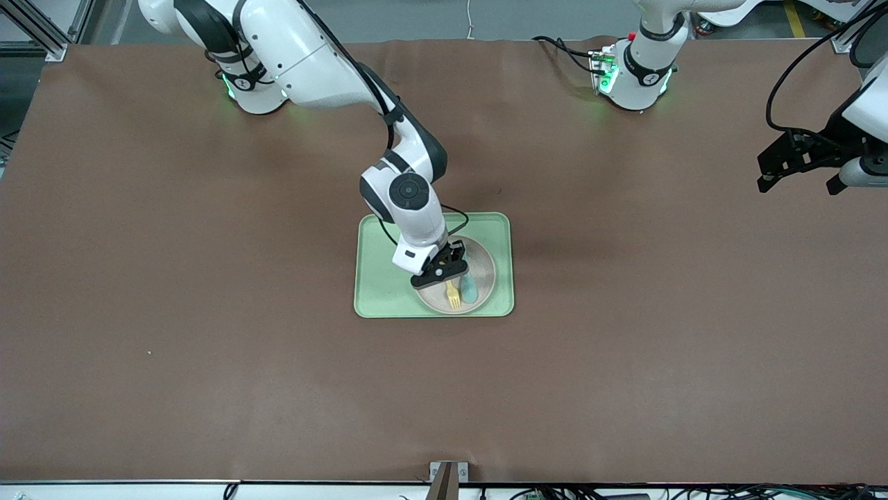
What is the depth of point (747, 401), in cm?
100.7
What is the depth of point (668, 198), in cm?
118.6
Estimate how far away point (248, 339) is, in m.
1.08
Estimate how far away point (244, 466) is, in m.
0.98
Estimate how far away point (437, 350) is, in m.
1.06
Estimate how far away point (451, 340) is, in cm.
106.7
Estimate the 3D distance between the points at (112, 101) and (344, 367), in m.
1.05
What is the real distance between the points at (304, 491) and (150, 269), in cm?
66.2
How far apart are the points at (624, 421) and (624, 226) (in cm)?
46.8
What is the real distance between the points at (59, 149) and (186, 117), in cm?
35.0
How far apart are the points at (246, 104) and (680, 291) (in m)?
1.24
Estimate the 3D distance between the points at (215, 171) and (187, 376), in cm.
53.8
